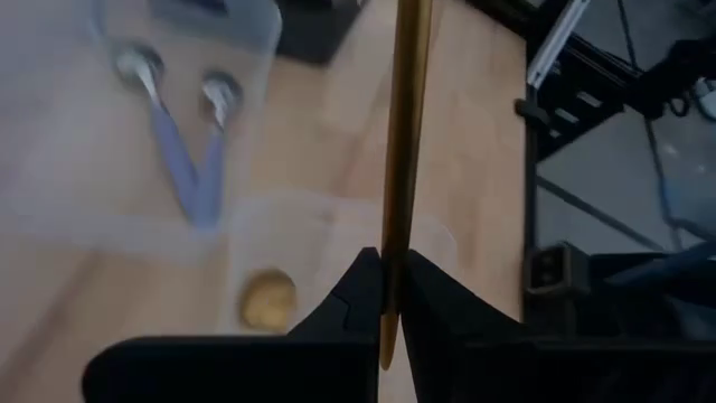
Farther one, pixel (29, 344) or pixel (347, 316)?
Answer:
pixel (29, 344)
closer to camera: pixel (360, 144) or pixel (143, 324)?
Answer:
pixel (143, 324)
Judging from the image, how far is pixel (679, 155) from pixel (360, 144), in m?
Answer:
3.044
